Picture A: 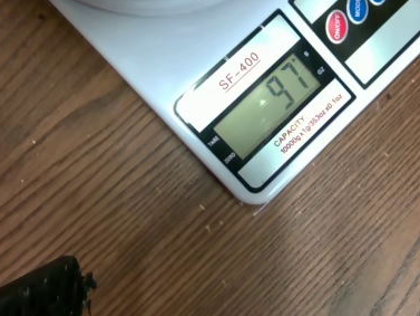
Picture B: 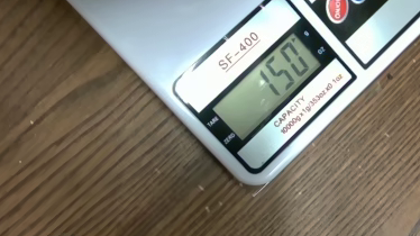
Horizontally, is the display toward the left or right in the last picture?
Right.

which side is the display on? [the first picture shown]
Right.

